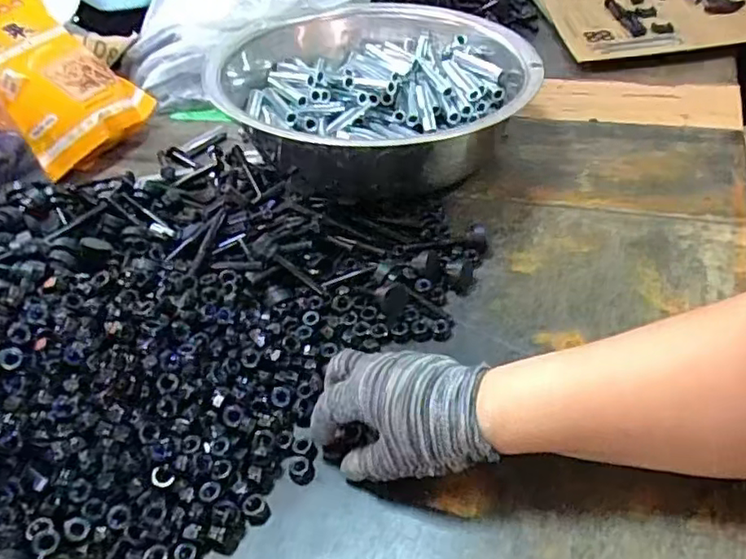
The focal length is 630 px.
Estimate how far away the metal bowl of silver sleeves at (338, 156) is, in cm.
71.5
